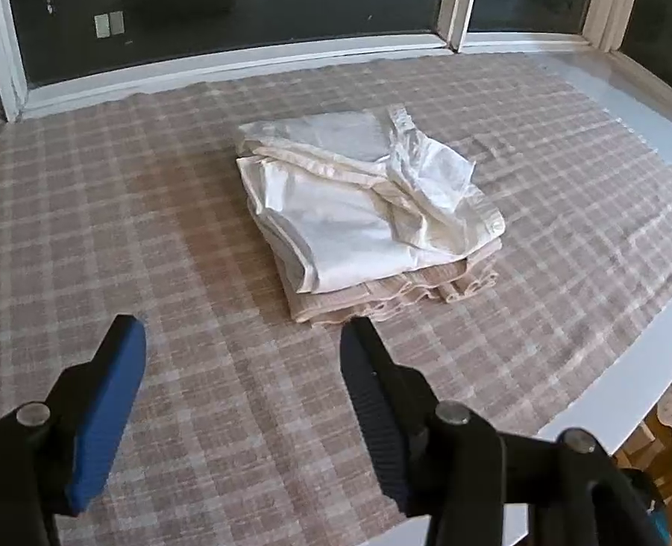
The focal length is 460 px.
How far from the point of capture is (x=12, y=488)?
0.177 ft

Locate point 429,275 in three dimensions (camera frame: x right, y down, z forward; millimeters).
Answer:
(93, 4, 452)

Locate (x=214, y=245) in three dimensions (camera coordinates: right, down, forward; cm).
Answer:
(-12.2, -2.7, 45.1)

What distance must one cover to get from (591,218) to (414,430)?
0.61 meters

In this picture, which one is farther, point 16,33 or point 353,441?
point 16,33

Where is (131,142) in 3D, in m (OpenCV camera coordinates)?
(-0.265, -0.168, 0.539)

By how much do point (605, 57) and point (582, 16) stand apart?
149mm

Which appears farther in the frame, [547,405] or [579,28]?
[579,28]

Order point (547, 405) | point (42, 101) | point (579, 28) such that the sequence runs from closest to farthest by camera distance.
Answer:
point (547, 405) < point (42, 101) < point (579, 28)

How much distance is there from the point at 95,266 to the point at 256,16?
56.2 centimetres

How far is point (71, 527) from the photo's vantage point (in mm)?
257

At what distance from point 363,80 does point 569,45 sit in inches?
33.87

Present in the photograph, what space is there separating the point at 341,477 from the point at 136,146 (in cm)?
46.3

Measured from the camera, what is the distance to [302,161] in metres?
0.43

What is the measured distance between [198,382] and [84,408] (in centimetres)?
29.3

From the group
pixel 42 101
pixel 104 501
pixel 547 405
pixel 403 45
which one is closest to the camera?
pixel 104 501

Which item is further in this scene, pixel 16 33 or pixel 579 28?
pixel 579 28

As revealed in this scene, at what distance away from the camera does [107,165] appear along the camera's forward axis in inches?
19.81

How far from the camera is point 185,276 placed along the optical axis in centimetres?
42.1

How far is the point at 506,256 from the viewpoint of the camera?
0.50 meters

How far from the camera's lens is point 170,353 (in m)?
0.37

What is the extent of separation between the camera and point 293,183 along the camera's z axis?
1.432ft

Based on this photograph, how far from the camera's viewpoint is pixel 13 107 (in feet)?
1.75
